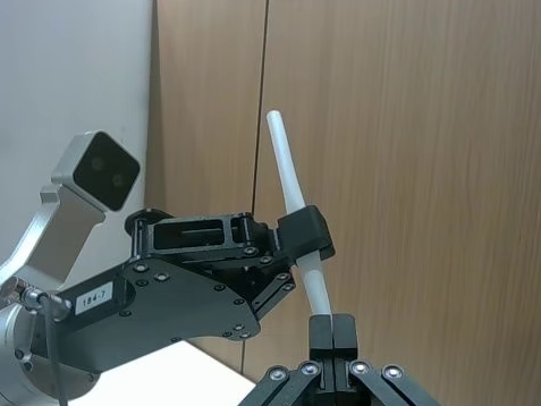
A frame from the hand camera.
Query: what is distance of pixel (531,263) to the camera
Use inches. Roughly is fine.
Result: About 15 inches
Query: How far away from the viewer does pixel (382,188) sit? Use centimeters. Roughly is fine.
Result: About 50 centimeters
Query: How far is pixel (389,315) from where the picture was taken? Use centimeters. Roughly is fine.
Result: About 49 centimeters
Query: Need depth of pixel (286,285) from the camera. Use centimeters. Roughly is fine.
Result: About 21 centimeters
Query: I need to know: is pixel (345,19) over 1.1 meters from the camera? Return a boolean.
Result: False
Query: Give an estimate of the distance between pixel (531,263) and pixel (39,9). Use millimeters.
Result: About 830 millimeters
